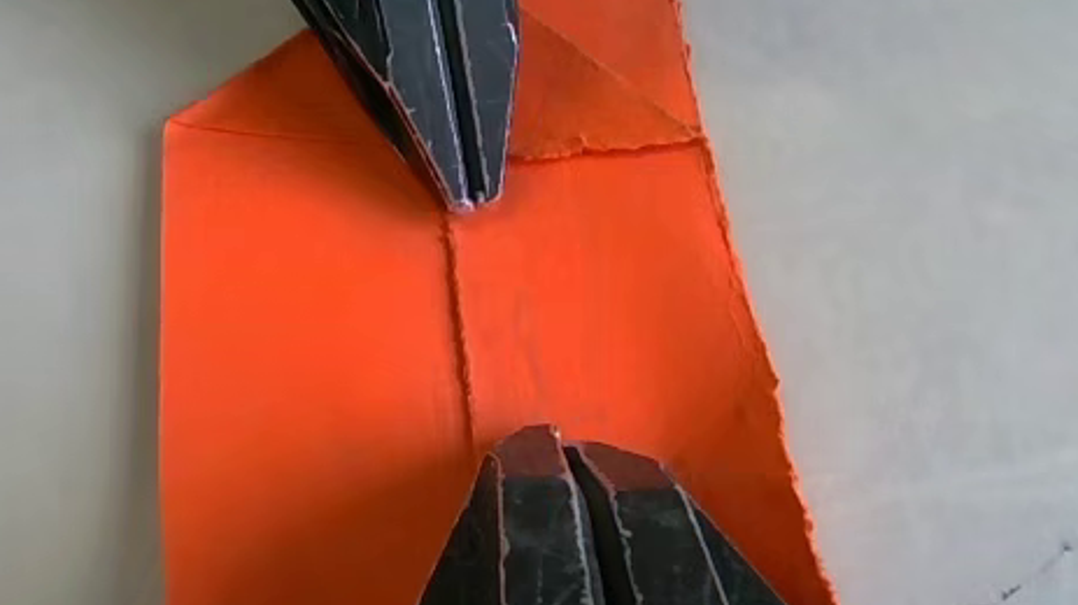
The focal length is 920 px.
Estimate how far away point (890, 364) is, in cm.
11.6
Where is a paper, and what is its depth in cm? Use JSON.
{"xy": [362, 336], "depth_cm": 10.9}
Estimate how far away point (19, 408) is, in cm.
10.1
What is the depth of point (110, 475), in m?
0.100
